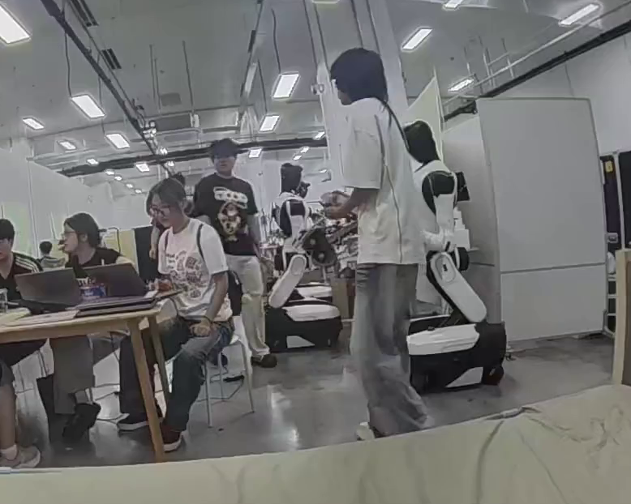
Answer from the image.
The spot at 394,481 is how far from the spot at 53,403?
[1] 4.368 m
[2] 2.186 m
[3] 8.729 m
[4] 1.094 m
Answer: 2
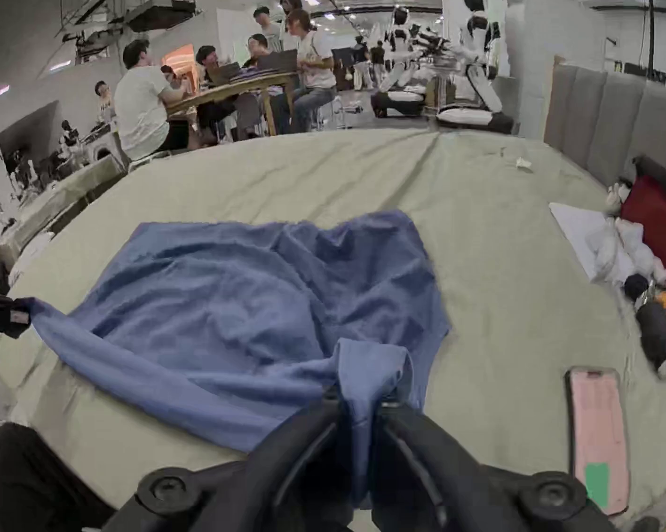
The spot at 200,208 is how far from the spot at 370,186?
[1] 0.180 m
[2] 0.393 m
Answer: 2
